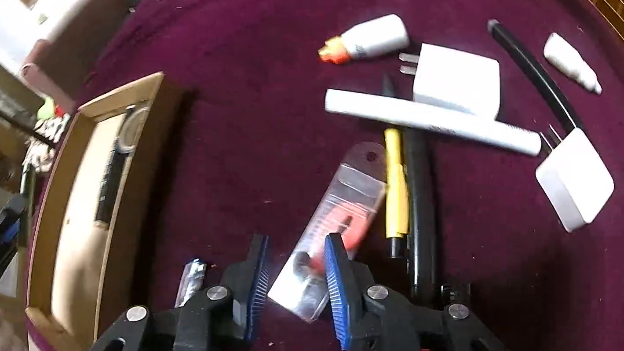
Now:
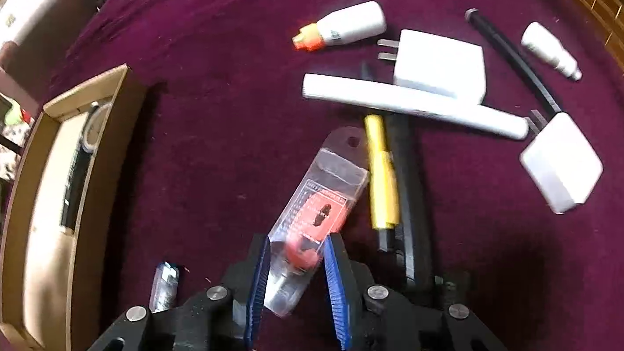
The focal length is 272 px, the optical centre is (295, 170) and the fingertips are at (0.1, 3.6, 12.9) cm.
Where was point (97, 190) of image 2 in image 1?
[133, 189]
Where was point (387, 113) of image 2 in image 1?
[404, 128]
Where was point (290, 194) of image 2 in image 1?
[315, 206]
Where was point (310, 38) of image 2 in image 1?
[335, 51]
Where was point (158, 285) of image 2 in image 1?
[186, 279]
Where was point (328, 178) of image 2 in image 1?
[348, 191]
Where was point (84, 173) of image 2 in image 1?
[120, 172]
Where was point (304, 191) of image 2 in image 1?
[326, 205]
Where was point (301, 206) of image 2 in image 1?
[324, 219]
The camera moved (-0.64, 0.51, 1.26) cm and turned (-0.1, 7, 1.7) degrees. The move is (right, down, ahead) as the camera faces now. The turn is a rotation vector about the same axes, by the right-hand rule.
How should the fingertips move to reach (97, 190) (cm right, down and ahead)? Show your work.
Match in image 1: (133, 189)
Lens distortion: too large to triangulate
Estimated depth ≈ 16.5 cm
Right of the camera ≈ -14.9 cm
Down from the camera ≈ 1.5 cm
From the fingertips = (right, down, depth) − fingertips = (-14.9, 1.5, 16.5) − (0.1, 3.6, 12.9) = (-15.0, -2.1, 3.6) cm
Is that point where the fingertips would close? no
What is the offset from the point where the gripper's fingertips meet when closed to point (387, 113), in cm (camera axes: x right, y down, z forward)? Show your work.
Match in image 1: (404, 128)
Lens distortion: too large to triangulate
Estimated depth ≈ 14.8 cm
Right of the camera ≈ 5.3 cm
Down from the camera ≈ -3.3 cm
From the fingertips = (right, down, depth) − fingertips = (5.3, -3.3, 14.8) − (0.1, 3.6, 12.9) = (5.2, -6.9, 1.9) cm
Is that point where the fingertips would close? no
